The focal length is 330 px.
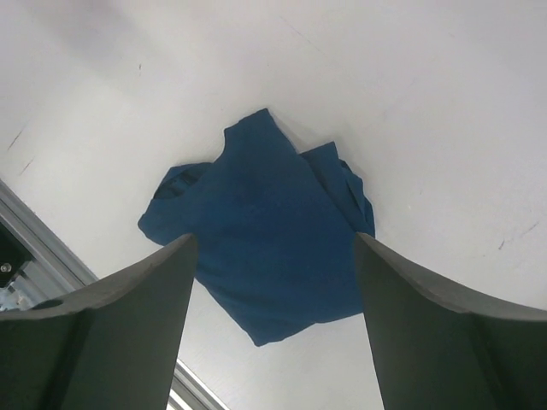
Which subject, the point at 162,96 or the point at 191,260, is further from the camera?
the point at 162,96

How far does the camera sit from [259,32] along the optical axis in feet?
1.46

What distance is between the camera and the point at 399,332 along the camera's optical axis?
9.8cm

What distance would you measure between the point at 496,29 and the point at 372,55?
6.01 inches

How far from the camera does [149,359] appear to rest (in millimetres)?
97

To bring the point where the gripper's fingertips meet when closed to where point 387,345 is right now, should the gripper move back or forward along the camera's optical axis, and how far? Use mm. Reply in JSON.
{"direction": "back", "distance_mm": 41}

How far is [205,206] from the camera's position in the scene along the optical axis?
1.381 feet

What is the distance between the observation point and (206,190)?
42.1cm

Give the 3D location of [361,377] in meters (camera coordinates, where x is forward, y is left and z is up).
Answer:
(0.446, -0.114, -0.235)

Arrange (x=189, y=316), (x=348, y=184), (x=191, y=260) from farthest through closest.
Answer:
(x=189, y=316), (x=348, y=184), (x=191, y=260)

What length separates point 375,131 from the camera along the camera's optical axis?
0.43m

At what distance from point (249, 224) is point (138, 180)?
174mm

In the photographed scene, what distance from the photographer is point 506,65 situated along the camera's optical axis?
41.6cm

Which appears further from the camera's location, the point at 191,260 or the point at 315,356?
the point at 315,356

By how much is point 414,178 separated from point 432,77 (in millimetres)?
131

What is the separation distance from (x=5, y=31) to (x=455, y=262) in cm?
70.3

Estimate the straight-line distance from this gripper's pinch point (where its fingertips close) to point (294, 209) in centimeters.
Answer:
26.4

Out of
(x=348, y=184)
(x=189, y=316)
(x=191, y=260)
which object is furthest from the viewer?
(x=189, y=316)

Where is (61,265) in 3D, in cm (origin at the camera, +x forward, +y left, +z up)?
(48.1, 31.5, -9.0)

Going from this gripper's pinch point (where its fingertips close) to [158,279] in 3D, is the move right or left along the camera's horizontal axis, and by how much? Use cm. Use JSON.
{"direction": "left", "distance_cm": 3.6}

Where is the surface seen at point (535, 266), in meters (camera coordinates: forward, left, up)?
(0.421, -0.328, -0.081)

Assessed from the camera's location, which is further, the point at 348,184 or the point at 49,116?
the point at 49,116

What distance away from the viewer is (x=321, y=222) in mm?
408

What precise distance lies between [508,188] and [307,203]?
25.7 cm

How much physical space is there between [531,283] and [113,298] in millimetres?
505

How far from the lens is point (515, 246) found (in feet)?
1.38

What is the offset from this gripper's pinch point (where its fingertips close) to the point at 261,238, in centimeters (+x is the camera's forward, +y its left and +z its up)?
(27.1, 1.8, -2.6)
